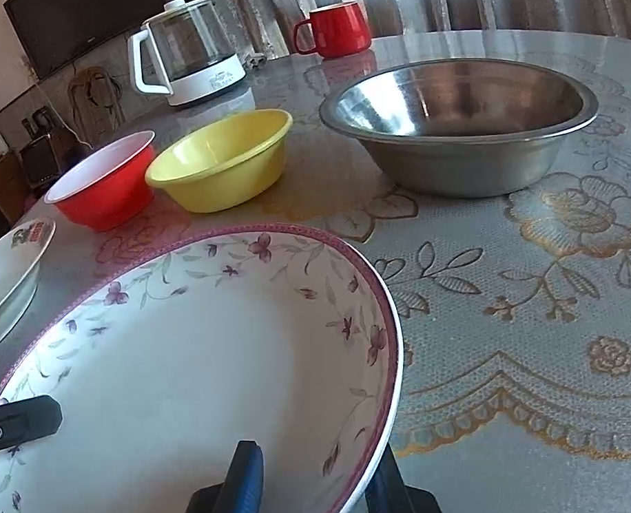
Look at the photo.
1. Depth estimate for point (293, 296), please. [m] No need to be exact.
0.18
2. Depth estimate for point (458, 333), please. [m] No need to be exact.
0.16
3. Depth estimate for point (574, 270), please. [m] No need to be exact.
0.17
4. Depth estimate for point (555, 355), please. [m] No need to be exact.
0.14
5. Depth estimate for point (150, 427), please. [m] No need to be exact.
0.16
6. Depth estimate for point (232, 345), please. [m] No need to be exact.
0.18
